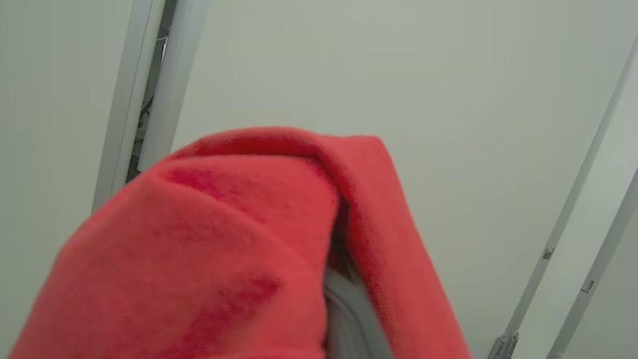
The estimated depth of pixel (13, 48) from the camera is 0.365 metres.
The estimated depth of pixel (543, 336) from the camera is 1.018 metres.
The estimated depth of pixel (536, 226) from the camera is 0.983 metres.
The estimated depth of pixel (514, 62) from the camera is 0.740 metres.
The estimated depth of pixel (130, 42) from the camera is 0.419 metres.
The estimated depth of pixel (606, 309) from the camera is 0.895 metres.
